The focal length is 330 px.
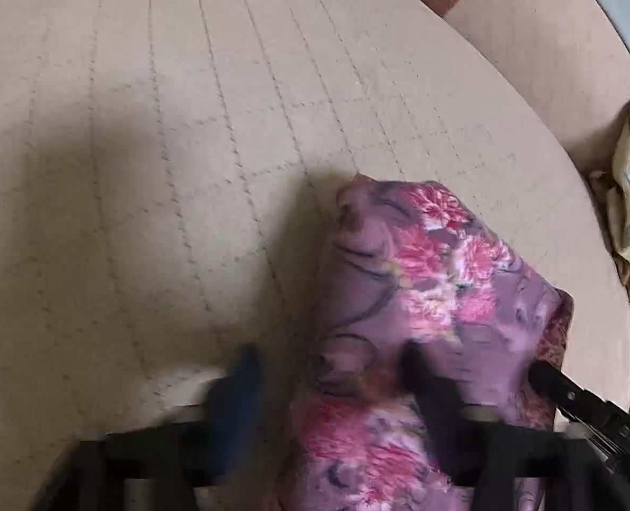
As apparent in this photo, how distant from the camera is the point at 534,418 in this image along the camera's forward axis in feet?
0.53

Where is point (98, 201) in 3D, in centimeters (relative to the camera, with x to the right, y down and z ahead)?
(-9.1, -2.3, 11.5)

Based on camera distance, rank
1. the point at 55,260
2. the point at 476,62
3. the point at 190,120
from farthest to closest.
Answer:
the point at 476,62 > the point at 190,120 > the point at 55,260

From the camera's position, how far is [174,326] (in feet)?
0.40

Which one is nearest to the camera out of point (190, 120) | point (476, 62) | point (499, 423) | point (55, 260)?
point (499, 423)

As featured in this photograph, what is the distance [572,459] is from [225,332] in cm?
12.9

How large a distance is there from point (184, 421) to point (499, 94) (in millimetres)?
439

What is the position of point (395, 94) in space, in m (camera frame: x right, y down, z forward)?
(0.058, -0.120, 0.218)

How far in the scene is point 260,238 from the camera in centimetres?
14.7

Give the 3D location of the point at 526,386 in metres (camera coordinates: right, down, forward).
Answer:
(0.139, 0.087, 0.172)

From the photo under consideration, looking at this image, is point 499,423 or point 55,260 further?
point 55,260

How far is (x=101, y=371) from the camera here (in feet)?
0.34

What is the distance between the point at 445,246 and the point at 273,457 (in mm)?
121

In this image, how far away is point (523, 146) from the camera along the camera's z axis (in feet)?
1.05

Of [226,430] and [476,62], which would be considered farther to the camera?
[476,62]

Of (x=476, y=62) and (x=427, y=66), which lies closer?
(x=427, y=66)

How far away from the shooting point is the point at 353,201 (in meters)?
0.13

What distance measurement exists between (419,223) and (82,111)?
0.17m

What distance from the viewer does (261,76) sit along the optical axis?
16.6 cm

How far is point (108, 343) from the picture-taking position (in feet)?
0.35

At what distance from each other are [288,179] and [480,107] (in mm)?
255

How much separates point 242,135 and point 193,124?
2.6 cm

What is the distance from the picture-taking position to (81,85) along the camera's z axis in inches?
4.60
